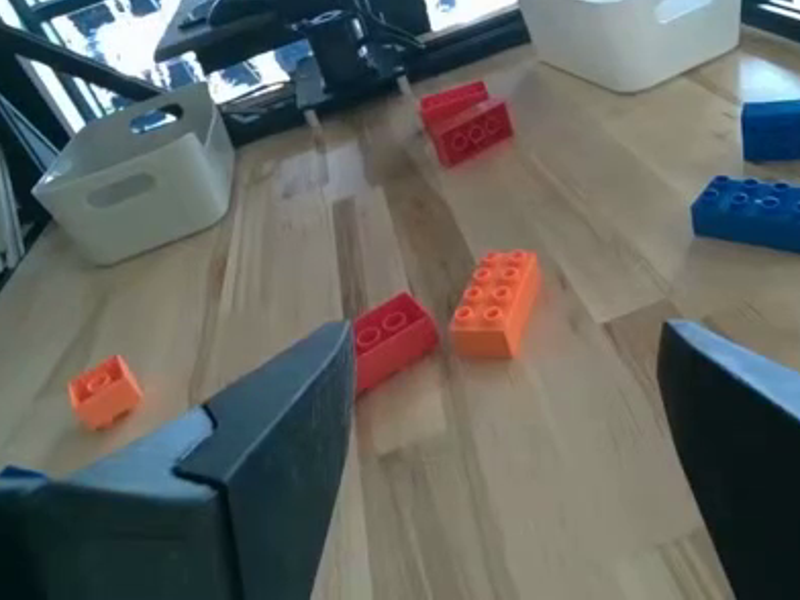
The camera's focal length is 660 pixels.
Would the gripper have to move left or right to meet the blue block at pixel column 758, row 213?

right

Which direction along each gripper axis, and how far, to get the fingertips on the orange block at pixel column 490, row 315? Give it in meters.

right: 0.008 meters, down: 0.102 meters, forward: 0.208 meters

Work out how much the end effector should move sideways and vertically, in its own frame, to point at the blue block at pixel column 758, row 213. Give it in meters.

right: 0.148 meters, down: 0.054 meters

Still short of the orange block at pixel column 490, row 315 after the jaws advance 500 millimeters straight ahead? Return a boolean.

false

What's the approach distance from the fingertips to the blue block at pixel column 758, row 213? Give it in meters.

approx. 0.229 meters

